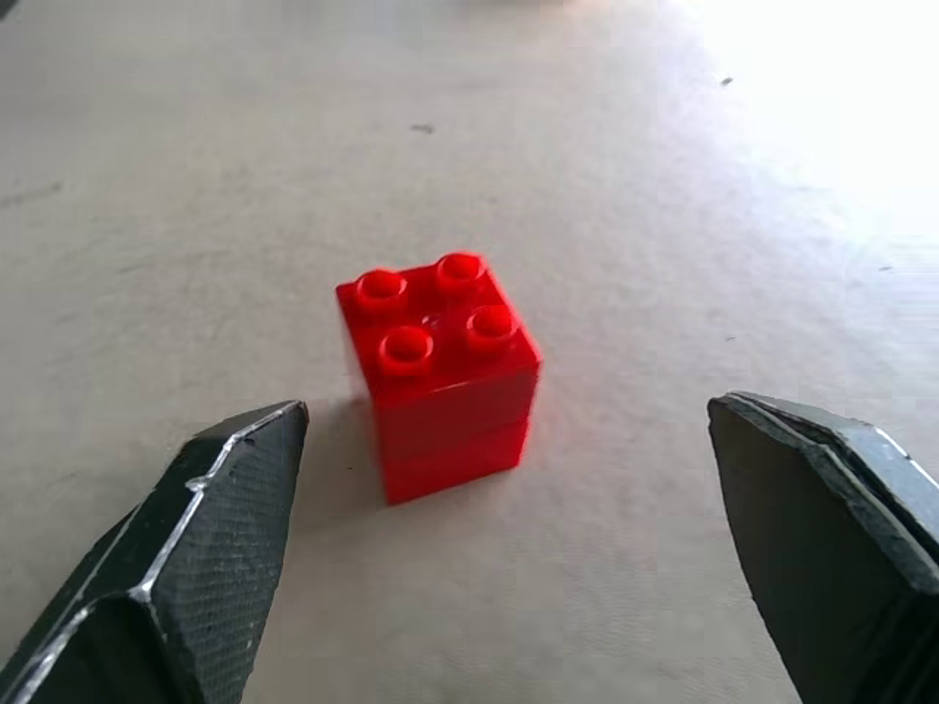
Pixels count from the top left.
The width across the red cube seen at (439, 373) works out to 3cm.
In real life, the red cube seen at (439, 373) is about 5cm long.
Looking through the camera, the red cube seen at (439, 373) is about 10cm away.
